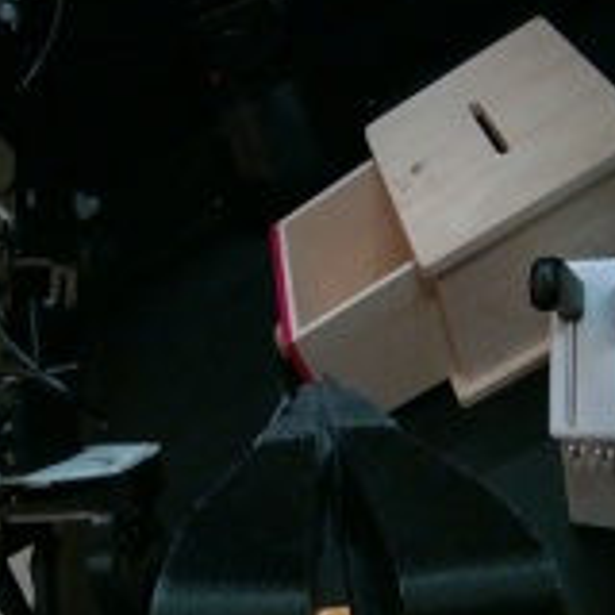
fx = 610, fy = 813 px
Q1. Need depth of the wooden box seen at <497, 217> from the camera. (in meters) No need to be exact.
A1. The camera is 0.38m from the wooden box seen at <497, 217>.

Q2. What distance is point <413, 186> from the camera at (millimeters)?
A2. Close to 428mm.

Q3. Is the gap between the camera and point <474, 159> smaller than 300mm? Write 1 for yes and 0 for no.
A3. 0

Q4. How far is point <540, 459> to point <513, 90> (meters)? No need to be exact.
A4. 0.20m

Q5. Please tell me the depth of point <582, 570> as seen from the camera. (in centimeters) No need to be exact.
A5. 36cm, roughly.

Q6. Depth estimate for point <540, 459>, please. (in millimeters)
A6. 405mm or so.

